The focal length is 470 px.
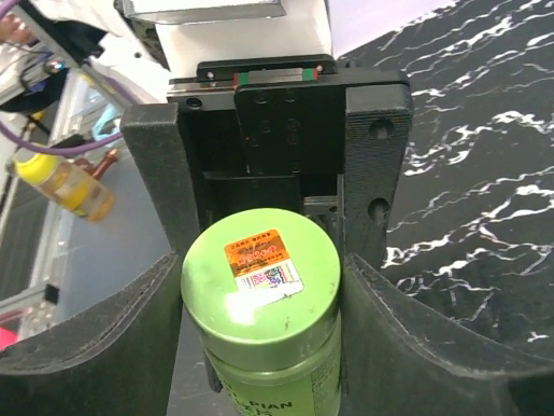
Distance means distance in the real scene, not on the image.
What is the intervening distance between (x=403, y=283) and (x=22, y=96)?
124.4 cm

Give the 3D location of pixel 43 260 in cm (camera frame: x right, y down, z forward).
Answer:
(-44.0, 9.8, 86.6)

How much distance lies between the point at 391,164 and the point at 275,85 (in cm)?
4.9

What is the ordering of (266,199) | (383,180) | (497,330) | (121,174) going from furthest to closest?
(121,174) → (497,330) → (266,199) → (383,180)

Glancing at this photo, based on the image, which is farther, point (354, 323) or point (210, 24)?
point (210, 24)

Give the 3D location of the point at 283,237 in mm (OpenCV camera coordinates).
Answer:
(2, 9, 148)

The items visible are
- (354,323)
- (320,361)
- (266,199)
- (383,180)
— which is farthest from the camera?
(266,199)

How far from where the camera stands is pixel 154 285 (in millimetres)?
113

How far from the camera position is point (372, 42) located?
2.452 feet

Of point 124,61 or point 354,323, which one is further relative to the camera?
point 124,61

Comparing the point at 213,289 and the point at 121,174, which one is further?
the point at 121,174

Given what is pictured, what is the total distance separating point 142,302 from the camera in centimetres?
10.0

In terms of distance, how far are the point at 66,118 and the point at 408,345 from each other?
112.1cm

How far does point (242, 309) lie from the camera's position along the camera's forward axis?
134 mm

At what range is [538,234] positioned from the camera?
0.482 meters

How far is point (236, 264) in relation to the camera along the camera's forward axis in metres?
0.143

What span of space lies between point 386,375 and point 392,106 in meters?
0.090

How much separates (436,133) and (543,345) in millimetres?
284

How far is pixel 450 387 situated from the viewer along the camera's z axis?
61mm

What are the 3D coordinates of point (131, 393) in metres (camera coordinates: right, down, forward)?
(-0.029, 0.036, 0.091)

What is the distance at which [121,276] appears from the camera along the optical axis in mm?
747

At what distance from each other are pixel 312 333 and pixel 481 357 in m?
0.069

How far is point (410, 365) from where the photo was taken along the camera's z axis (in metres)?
0.077
